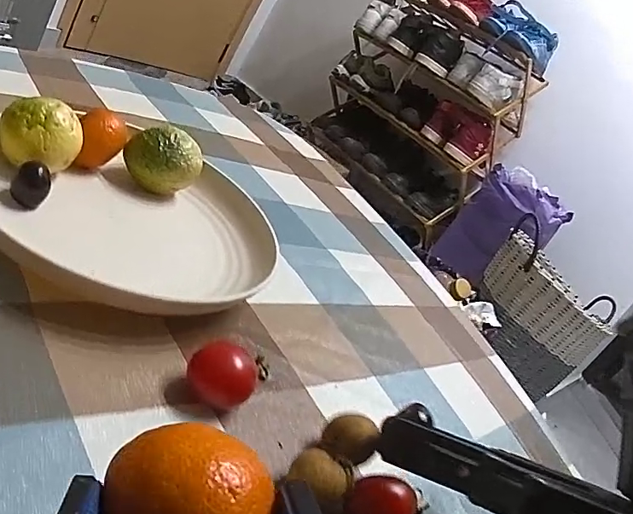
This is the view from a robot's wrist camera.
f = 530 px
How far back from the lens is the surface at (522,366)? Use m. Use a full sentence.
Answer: Looking through the camera, the surface at (522,366) is about 1.21 m away.
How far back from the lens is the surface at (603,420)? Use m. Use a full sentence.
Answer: Looking through the camera, the surface at (603,420) is about 2.06 m away.
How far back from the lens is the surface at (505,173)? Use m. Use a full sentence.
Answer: Looking through the camera, the surface at (505,173) is about 1.57 m away.
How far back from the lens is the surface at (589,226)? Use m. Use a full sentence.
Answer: Looking through the camera, the surface at (589,226) is about 1.60 m away.
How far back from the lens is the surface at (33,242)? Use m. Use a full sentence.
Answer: Looking through the camera, the surface at (33,242) is about 0.24 m away.
